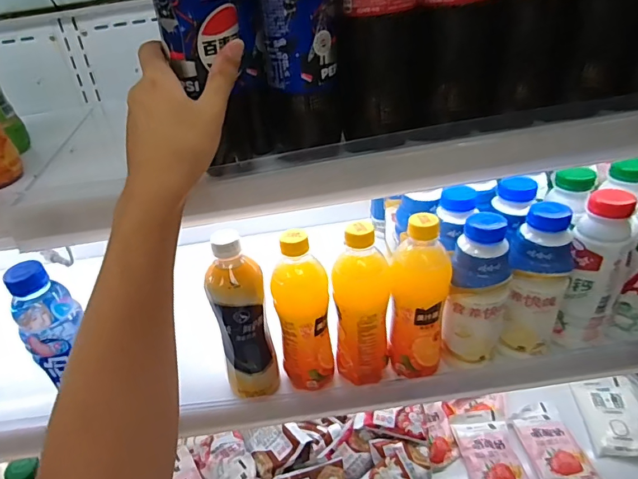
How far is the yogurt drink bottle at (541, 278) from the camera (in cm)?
49.4
